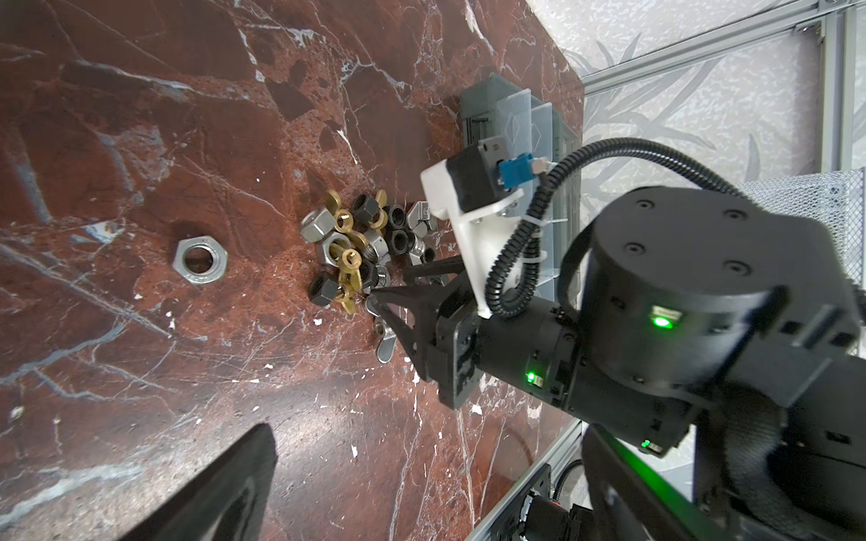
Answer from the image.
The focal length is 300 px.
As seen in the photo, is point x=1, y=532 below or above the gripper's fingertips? Point x=1, y=532 appears below the gripper's fingertips in the photo.
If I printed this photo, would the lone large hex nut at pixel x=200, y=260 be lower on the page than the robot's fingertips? No.
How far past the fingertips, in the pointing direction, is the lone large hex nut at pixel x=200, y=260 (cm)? That'd be 9.7 cm.
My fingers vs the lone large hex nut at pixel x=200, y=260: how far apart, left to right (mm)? Close to 133 mm to the left.
